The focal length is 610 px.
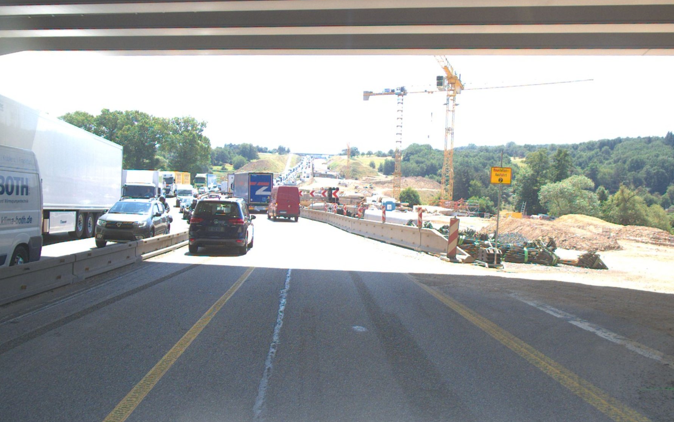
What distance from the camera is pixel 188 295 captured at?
10398mm

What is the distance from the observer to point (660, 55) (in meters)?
15.7

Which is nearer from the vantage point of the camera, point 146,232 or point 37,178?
point 37,178

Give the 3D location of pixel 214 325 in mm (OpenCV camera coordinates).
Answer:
(-1567, 1395, 7827)

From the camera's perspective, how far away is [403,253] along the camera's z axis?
20052 millimetres

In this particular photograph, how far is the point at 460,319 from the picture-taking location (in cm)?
866

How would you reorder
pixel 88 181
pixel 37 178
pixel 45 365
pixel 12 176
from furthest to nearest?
pixel 88 181 → pixel 37 178 → pixel 12 176 → pixel 45 365

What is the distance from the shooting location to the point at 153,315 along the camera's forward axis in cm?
845

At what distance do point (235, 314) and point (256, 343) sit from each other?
179cm

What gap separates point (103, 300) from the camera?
9.54 m

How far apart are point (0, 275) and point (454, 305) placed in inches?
268

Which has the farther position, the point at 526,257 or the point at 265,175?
the point at 265,175

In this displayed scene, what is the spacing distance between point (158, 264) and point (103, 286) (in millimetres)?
4174

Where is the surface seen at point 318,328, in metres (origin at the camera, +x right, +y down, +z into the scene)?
(-0.24, 1.42, 7.79)

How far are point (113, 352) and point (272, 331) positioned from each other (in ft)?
6.52

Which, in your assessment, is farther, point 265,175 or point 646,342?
point 265,175

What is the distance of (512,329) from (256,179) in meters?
55.8

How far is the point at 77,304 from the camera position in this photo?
9.13 meters

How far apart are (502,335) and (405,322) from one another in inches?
50.7

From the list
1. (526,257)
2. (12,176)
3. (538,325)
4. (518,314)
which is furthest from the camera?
(526,257)

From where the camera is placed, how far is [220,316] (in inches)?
336

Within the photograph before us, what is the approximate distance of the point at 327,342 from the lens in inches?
275

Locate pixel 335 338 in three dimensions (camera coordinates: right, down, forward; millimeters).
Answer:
(-19, 1417, 7170)
